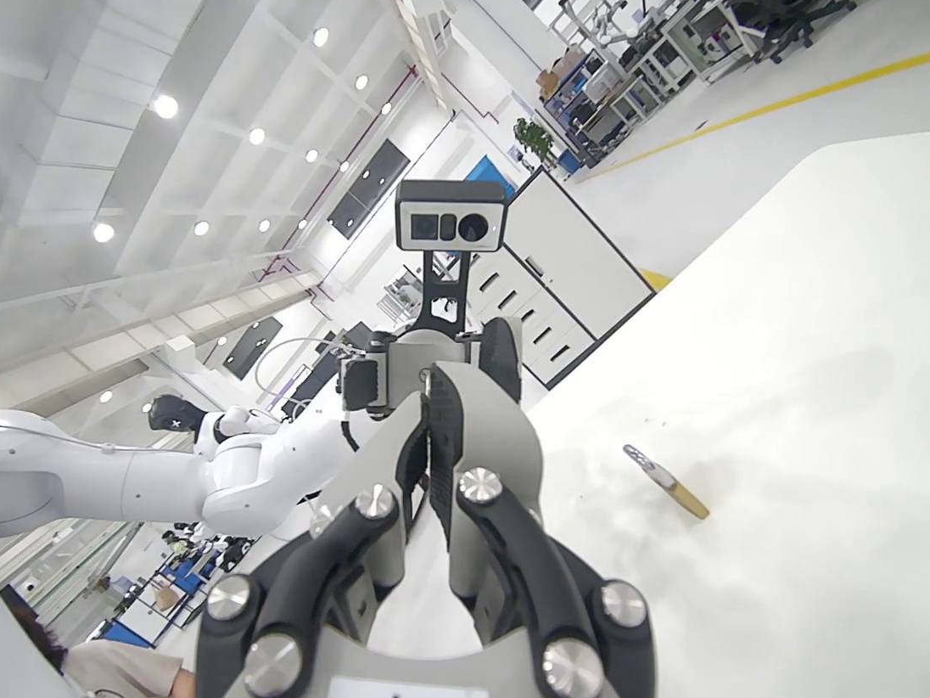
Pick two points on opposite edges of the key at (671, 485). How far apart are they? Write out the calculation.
Physical size ≈ 7.0 cm
Endpoints: (626, 445), (706, 517)
Size in the image = √((706 − 626)² + (517 − 445)²) = 108 px
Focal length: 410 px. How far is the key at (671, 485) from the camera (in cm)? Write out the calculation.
Distance from the camera = focal length × physical size ÷ size in the image = 410 × 7.0 ÷ 108 = 26.6 cm
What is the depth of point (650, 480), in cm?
33.4
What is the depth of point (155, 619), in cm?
429.0
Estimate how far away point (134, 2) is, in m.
2.492
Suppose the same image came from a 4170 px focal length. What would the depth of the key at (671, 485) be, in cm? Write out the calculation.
Distance from the camera = focal length × physical size ÷ size in the image = 4170 × 7.0 ÷ 108 = 270.3 cm
